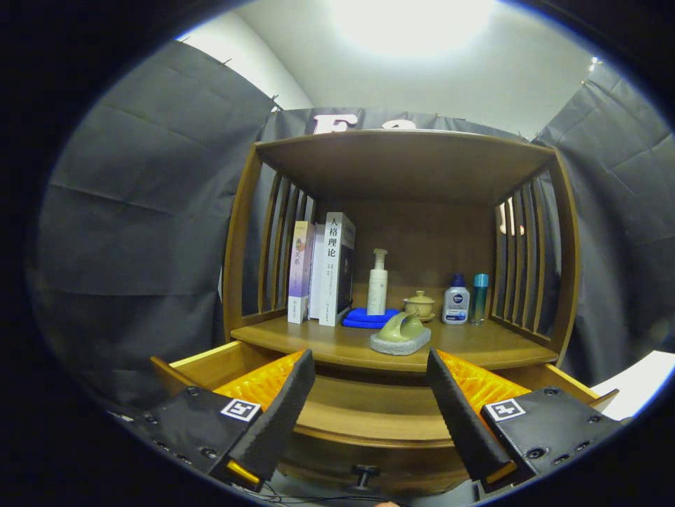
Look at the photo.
**When you look at this picture and think about how far things are from the camera, which would you say is nearer, the top shelf at <405, 158> or the lidded tea cup at <420, 305>?**
the top shelf

**When you look at this picture and think about how far things are from the camera, which would you say is nearer, the folded blue cloth at <364, 317> or the countertop at <483, 344>?**
the countertop

**When you look at this picture and think about how far things are from the camera, which would you say is nearer, the teal bottle at <479, 296> or the spot at <247, 111>?**
the teal bottle at <479, 296>

